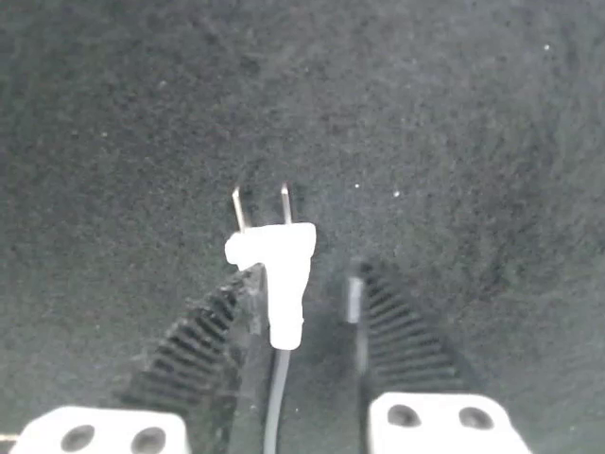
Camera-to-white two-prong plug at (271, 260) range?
4.8 inches
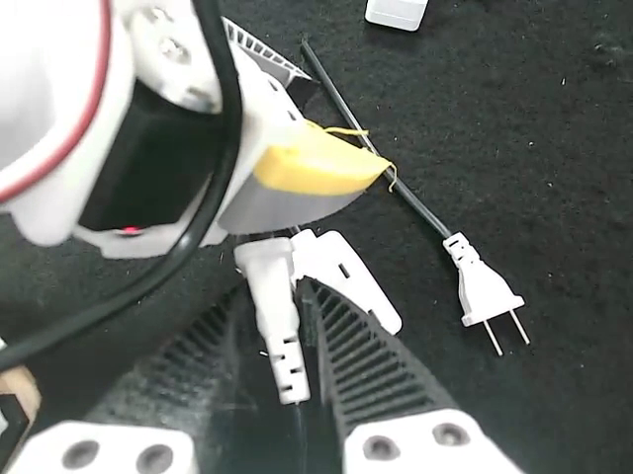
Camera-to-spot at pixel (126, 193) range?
3.4 inches
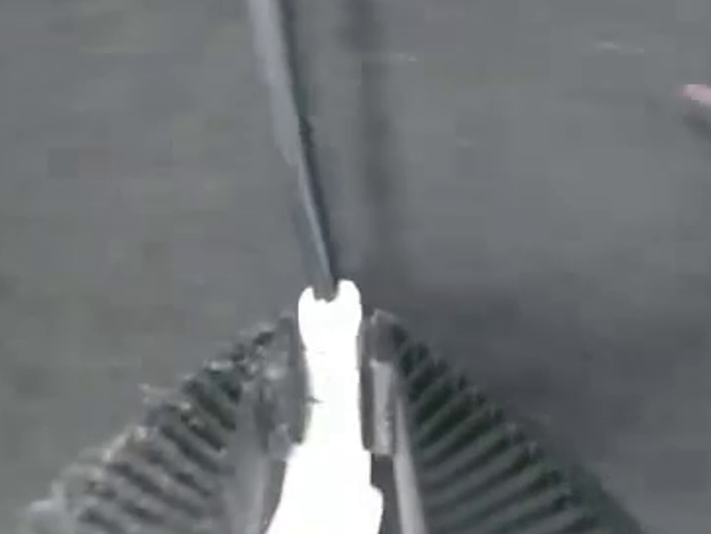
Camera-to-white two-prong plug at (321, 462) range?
5.1 inches
